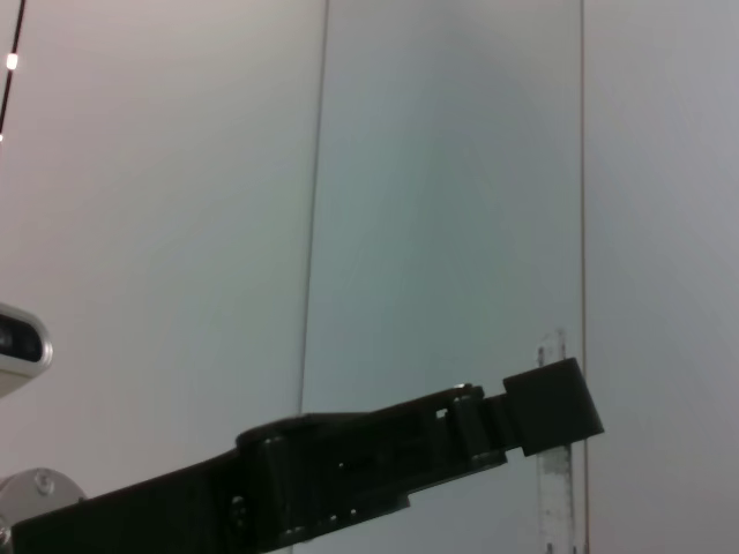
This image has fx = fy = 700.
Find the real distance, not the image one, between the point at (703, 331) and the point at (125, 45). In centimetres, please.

Close to 67.3 cm.

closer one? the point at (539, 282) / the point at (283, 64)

The point at (539, 282) is nearer.

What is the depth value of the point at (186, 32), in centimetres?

The point at (186, 32) sits about 84.3 cm away.

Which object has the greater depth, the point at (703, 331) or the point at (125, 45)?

The point at (125, 45), I'd say.

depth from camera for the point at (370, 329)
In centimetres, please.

Depth: 76.8 cm.

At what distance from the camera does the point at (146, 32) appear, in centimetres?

Around 81.8 cm.

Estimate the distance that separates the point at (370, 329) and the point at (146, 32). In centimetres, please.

Estimated: 43.2 cm.

